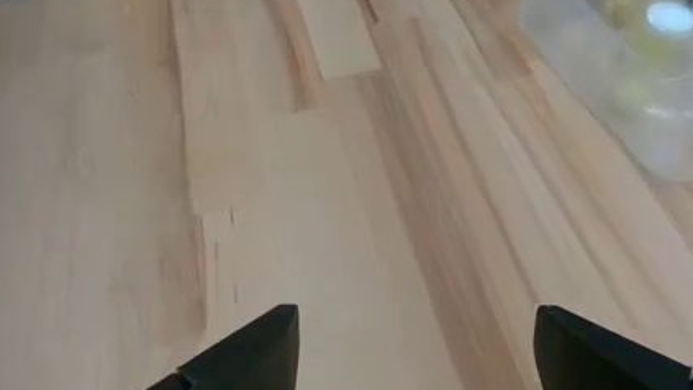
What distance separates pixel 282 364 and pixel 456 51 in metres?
0.330

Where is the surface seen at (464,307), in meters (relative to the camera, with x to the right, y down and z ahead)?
(0.059, 0.056, 0.258)

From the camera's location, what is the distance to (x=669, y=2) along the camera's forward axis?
318 mm

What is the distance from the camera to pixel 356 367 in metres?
0.241

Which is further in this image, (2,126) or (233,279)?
(2,126)

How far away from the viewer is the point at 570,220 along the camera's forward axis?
0.940ft

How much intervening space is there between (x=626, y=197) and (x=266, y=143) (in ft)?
0.702

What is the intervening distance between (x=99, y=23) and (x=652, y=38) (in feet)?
1.228

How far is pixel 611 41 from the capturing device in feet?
0.979

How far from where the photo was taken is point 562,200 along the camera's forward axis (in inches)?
11.63

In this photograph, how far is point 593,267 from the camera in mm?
268

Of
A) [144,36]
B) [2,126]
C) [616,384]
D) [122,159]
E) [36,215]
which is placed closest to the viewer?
[616,384]

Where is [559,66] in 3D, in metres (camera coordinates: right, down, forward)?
(0.143, -0.086, 0.355)

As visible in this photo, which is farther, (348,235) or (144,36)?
(144,36)

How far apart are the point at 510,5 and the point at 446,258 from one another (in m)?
0.234

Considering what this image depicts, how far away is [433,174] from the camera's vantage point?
31.1 centimetres

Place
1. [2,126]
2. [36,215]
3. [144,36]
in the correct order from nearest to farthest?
[36,215] → [2,126] → [144,36]

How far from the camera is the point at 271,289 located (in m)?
0.269

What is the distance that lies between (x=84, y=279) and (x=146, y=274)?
0.032 metres

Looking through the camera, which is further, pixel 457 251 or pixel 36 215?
pixel 36 215

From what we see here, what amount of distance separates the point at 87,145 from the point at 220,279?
0.134m

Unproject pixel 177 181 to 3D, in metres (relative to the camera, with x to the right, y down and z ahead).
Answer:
(-0.098, -0.007, 0.316)

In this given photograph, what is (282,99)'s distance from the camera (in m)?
0.355
